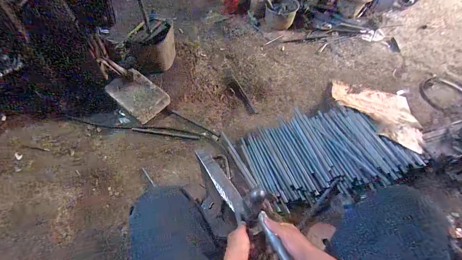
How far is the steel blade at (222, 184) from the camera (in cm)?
67.2
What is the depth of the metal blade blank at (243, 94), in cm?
138.3
